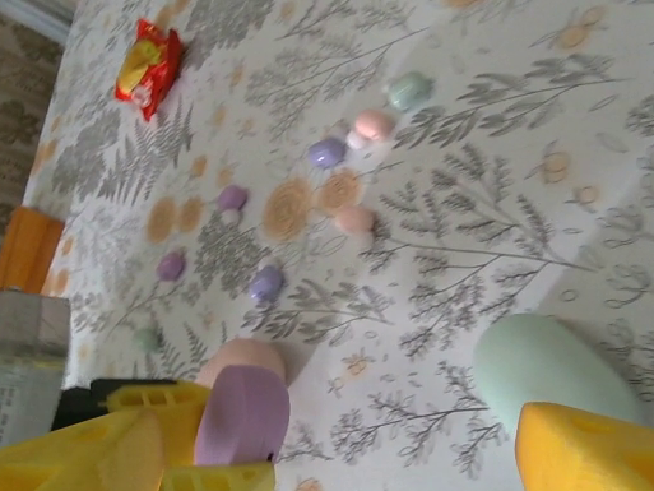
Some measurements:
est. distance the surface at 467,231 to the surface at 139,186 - 33 cm
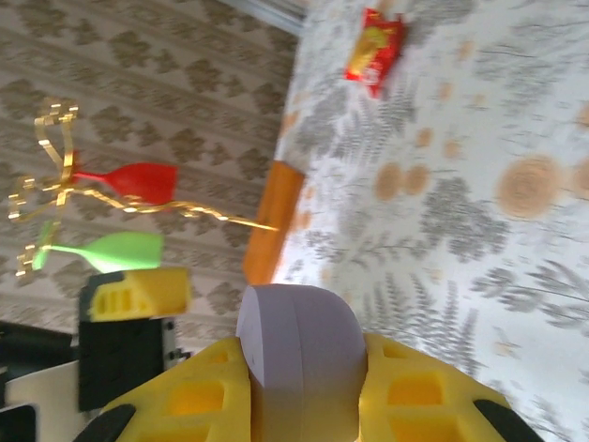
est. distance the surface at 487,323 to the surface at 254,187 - 59 cm
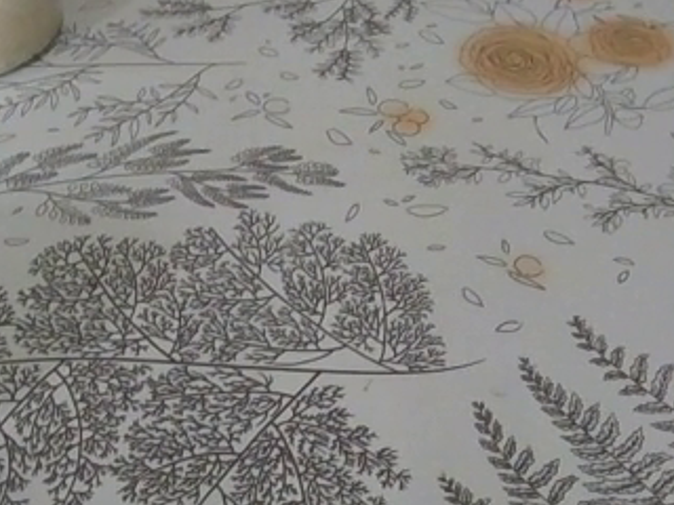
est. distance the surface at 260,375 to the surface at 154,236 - 5 cm
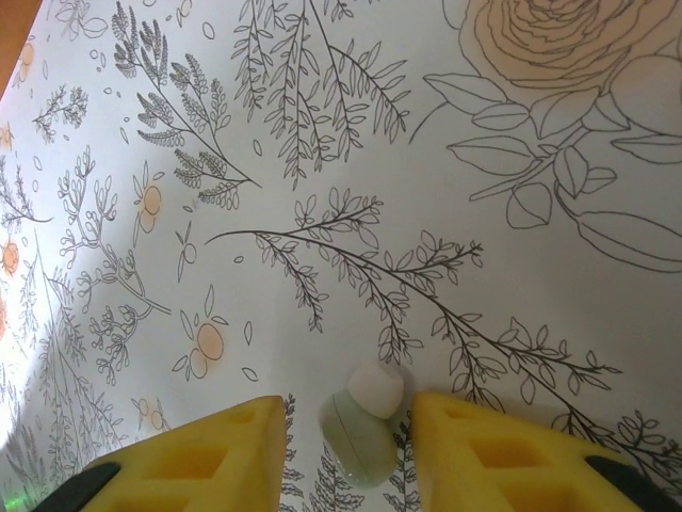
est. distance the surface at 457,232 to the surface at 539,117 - 3 cm
